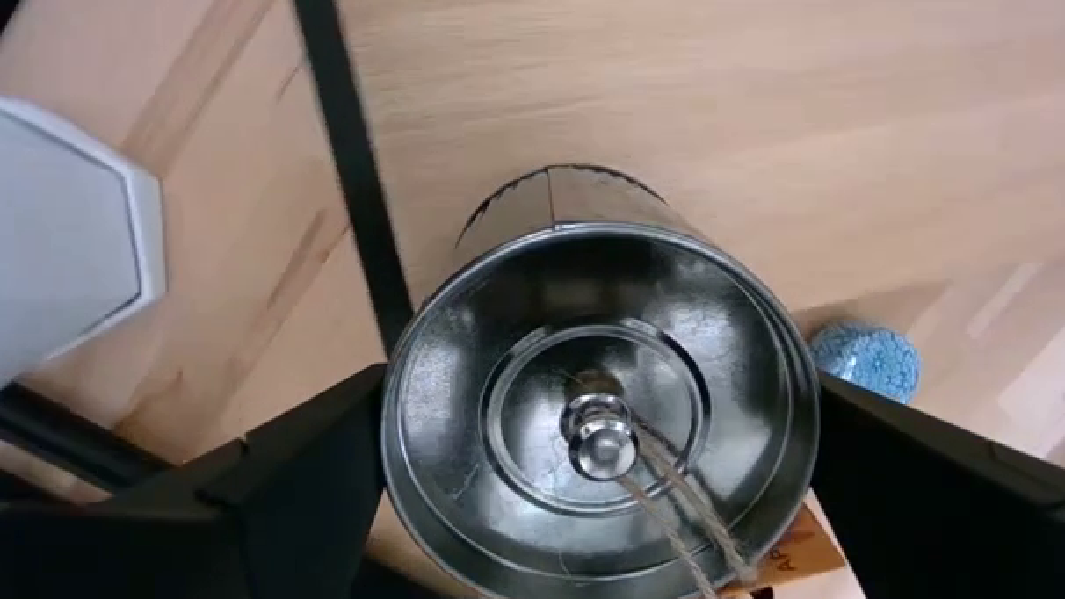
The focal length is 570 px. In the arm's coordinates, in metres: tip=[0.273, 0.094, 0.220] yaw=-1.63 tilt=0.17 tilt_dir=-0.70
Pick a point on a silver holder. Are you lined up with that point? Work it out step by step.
Silver holder: at (600, 429)
Spot straight below the gripper: (600, 394)
Gap right in the picture ≈ -0.004 m
Gap up in the picture ≈ 0.003 m
Picture right, in the arm's axes = (cos(yaw), sin(yaw)) = (cos(-1.63), sin(-1.63)) = (-0.059, -0.998)
Picture up, in the arm's axes = (-sin(yaw), cos(yaw)) = (0.998, -0.059)
Move = gap right × picture right + gap up × picture up = -0.004 × (-0.059, -0.998) + 0.003 × (0.998, -0.059) = (0.003, 0.004) m
New position = tip + move = (0.273, 0.094) + (0.003, 0.004) = (0.276, 0.098) m
Length of the move = √(0.003² + 0.004²) = 0.005 m
Lined up (within 0.02 m)? 0.005 < 0.02, so yes
